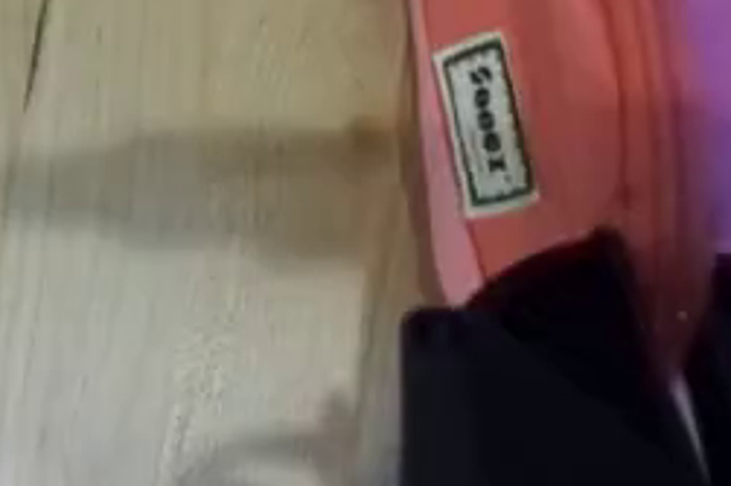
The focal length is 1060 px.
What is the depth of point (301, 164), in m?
0.261
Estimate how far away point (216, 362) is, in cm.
25.5
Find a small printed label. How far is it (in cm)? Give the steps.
Position in the image: (476, 62)
Edges: (466, 40), (503, 211)
Apparent size = √((503 - 466)² + (211 - 40)²) = 175 px
True size ≈ 3.6 cm
Distance = focal length × true size / apparent size = 1060 × 3.6 / 175 = 21.8 cm
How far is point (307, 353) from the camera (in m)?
0.256
